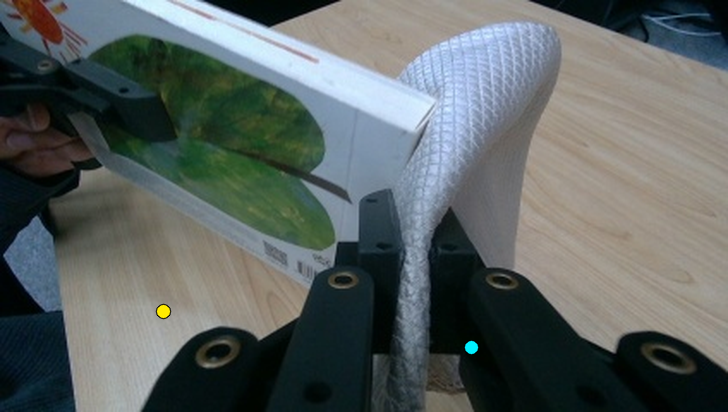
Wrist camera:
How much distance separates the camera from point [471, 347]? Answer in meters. About 0.075 m
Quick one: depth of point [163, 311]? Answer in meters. About 0.251 m
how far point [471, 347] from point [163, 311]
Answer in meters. About 0.240 m
